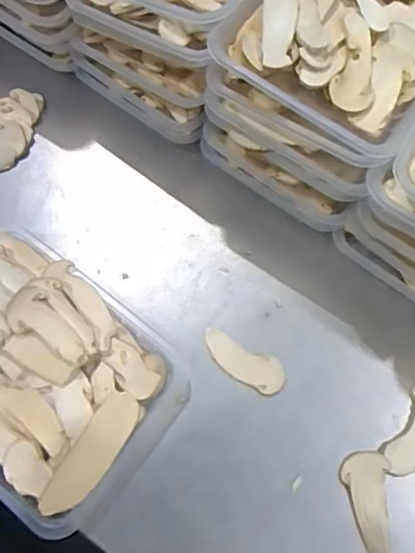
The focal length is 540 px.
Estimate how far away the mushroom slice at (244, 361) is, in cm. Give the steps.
Endpoints: (204, 340), (285, 381)
Actual size ≈ 6.4 cm
Size in the image = √((285 - 204)² + (381 - 340)²) = 91 px
Depth = focal length · actual size / size in the image = 540 · 6.4 / 91 = 38.0 cm
